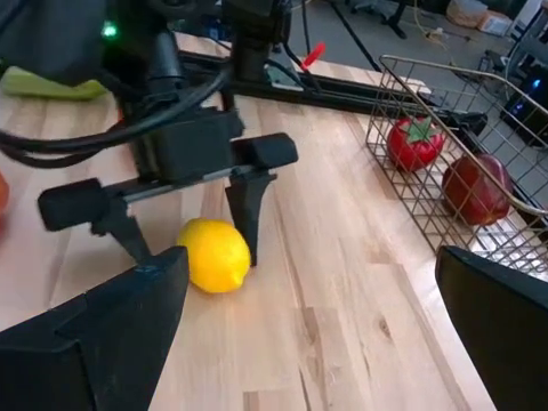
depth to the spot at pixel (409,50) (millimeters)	3565
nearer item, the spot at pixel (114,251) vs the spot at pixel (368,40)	spot at pixel (114,251)
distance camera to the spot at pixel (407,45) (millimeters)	3722
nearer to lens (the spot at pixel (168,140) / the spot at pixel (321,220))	spot at pixel (168,140)
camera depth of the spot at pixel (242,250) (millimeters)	286
